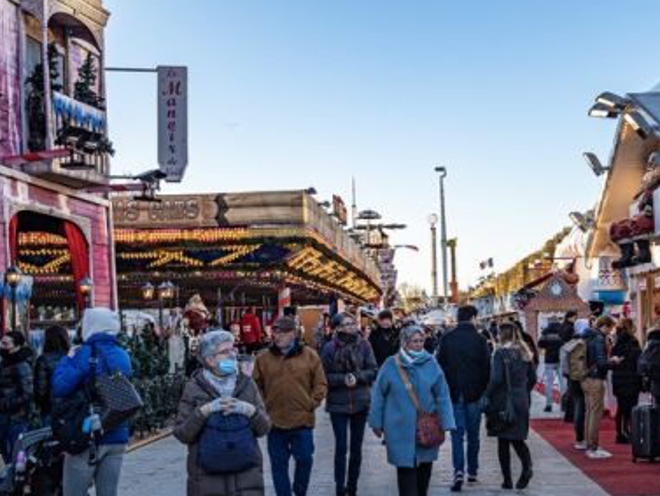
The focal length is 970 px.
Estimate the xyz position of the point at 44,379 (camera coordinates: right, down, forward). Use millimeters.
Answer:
(-2324, 1076, 8110)

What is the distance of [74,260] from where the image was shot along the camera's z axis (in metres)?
20.2

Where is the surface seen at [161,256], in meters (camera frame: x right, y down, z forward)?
(-5.03, 0.27, 29.58)

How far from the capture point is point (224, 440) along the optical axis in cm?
572

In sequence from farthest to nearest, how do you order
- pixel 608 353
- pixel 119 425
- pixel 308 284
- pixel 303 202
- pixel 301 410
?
pixel 308 284 → pixel 303 202 → pixel 608 353 → pixel 301 410 → pixel 119 425

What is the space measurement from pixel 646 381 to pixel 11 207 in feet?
35.9

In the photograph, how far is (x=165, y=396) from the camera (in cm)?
1634

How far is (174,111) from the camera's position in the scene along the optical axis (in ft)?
69.5

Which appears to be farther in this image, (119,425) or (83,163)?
(83,163)

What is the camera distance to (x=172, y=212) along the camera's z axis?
28404 millimetres

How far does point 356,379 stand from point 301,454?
980mm

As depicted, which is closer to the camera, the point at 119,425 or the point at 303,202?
the point at 119,425

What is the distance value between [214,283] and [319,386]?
2686cm

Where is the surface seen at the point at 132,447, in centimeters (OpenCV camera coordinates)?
(-274, 278, 1372)

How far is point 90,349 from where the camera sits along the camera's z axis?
6527 millimetres

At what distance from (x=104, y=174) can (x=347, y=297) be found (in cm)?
3851

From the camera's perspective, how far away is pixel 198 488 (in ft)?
18.7

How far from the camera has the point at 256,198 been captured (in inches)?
1111

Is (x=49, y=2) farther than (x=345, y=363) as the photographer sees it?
Yes

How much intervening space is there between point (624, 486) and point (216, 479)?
5602 millimetres

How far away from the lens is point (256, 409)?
5925 mm

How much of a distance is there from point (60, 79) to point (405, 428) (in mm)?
13384

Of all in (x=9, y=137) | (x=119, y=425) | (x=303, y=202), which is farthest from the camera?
(x=303, y=202)
